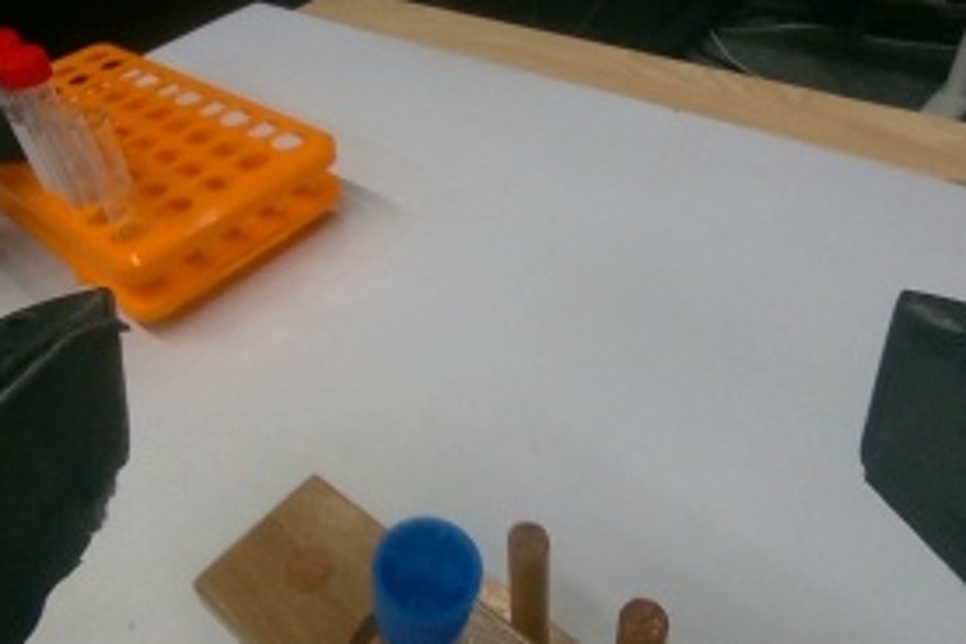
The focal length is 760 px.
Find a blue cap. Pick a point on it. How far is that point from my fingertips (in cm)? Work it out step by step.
Where the fingertips would meet: pixel (475, 320), depth ≈ 11.2 cm
Blue cap: pixel (428, 565), depth ≈ 11.1 cm
Ahead = object depth - fingertip depth = 11.1 - 11.2 = -0.1 cm
Right of the fingertips ≈ -0.7 cm
Down from the fingertips ≈ 3.6 cm
Distance = √(ahead² + right² + down²) = √((-0.1)² + (-0.7)² + 3.6²) = 3.7 cm
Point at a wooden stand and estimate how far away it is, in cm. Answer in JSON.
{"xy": [285, 586], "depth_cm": 15.3}
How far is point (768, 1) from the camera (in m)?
2.019
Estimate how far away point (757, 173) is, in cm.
38.4
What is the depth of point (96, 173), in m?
0.319
